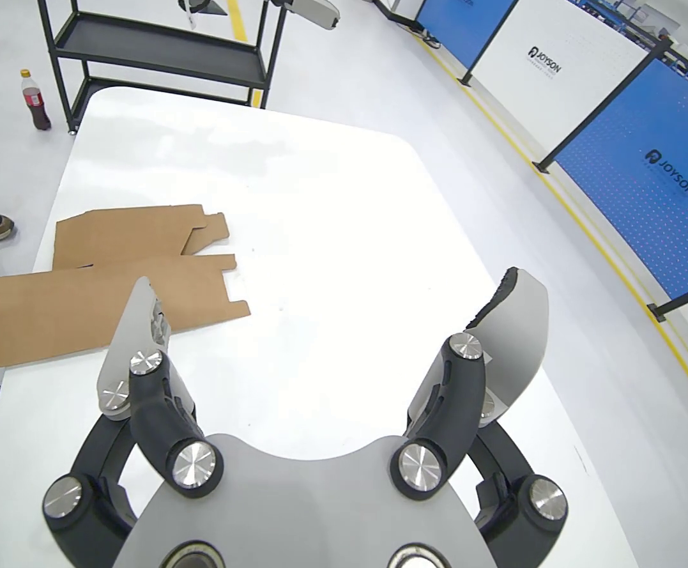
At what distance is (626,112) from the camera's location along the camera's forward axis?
2.180m

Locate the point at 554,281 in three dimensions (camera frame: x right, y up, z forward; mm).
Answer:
(1245, 5, 1885)

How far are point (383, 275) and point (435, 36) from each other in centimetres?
446.5

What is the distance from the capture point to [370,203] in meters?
0.487

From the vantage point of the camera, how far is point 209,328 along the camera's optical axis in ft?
0.978

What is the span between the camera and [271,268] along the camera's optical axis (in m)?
0.358

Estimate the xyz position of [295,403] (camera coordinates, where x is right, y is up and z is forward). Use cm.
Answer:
(-5.1, -11.5, 29.6)

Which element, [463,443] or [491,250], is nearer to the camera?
[463,443]

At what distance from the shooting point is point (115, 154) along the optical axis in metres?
0.346

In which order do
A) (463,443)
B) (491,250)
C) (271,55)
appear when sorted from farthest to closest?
(491,250) > (271,55) > (463,443)

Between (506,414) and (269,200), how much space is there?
0.403 meters

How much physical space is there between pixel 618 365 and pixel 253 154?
7.089ft

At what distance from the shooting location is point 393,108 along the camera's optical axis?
2299 millimetres

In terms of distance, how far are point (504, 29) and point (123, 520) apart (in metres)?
4.145

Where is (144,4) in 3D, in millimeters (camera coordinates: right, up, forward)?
(-1392, 1944, 1786)

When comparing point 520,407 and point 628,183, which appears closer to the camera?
point 520,407

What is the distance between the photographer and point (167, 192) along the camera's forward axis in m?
0.352

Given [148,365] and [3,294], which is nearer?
[148,365]

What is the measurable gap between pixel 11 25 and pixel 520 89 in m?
3.906

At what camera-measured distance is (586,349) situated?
5.511 feet

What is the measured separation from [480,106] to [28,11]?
11.747 ft

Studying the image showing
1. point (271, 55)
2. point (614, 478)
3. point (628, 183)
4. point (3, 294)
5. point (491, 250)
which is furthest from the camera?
point (628, 183)

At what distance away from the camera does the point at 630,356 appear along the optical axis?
1791 millimetres
